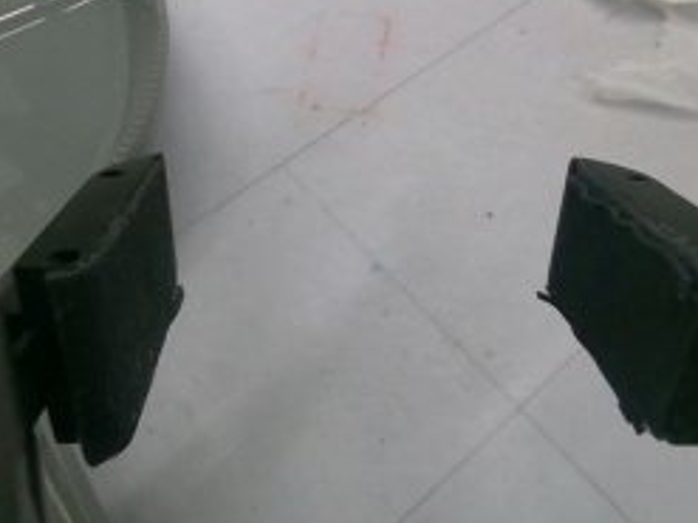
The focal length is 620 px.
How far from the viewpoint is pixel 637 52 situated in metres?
0.203

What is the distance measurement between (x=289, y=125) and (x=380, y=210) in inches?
1.59

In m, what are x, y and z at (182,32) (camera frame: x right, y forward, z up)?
(-0.056, 0.204, 0.077)

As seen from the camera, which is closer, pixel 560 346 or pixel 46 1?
pixel 560 346

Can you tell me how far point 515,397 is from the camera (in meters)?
0.151

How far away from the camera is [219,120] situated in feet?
0.615

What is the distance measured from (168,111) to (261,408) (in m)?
0.098

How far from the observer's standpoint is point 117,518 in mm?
135

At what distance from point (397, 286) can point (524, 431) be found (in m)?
0.047

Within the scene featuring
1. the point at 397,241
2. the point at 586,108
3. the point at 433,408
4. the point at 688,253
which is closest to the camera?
the point at 688,253

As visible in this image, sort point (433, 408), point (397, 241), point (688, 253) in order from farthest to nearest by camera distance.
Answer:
point (397, 241) > point (433, 408) > point (688, 253)

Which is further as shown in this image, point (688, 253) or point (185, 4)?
point (185, 4)

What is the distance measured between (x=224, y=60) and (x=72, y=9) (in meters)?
0.057

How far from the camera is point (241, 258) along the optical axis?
166 millimetres

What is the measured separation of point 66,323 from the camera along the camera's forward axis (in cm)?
7.6

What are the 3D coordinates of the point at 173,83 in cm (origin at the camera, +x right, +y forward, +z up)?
(-5.6, 19.4, 5.7)

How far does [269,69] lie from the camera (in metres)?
0.197

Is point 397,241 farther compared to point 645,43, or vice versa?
point 645,43

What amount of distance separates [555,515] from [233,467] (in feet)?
0.241

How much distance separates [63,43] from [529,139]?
0.501 feet

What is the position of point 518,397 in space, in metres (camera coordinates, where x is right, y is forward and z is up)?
(0.041, 0.151, -0.033)

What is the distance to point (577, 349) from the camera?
0.157 metres

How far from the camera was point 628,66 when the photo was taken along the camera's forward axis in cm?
20.0
